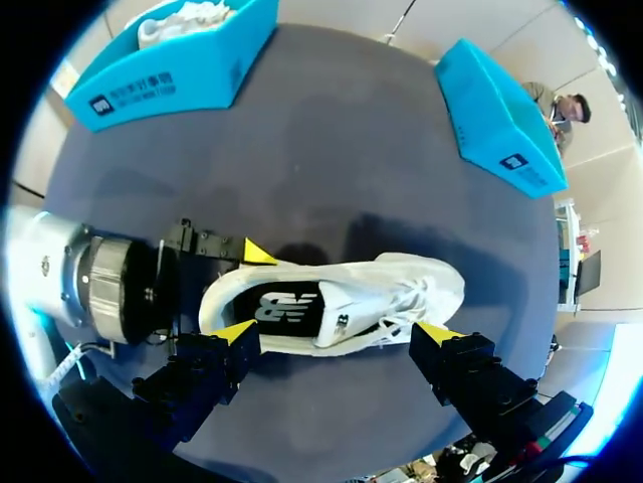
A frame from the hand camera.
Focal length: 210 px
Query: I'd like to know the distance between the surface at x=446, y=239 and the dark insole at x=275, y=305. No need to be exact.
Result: 26 cm
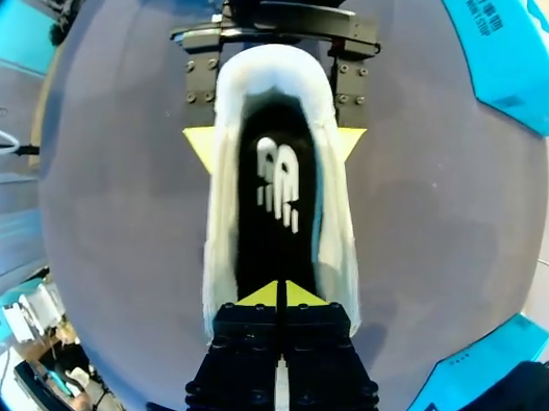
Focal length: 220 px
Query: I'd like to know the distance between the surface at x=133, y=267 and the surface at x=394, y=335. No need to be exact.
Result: 32 cm
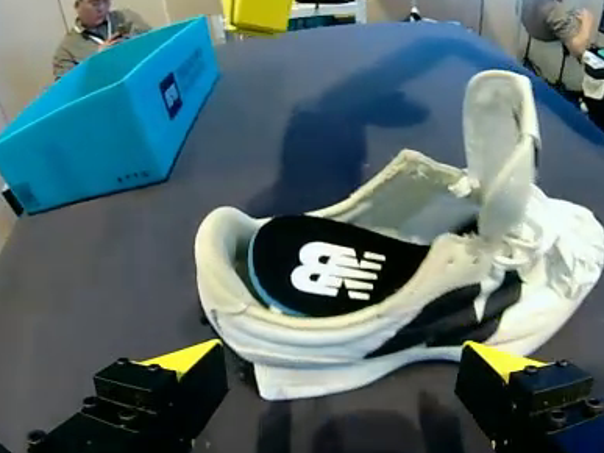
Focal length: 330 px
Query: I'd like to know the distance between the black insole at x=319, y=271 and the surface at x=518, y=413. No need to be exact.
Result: 12 cm
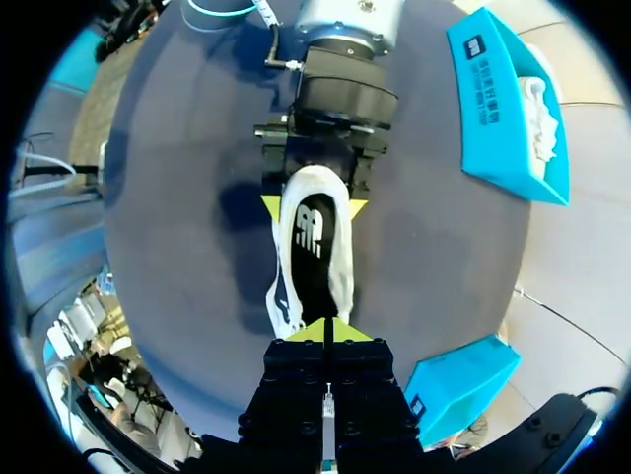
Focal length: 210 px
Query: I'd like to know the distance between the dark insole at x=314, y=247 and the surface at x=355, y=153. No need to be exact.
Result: 11 cm
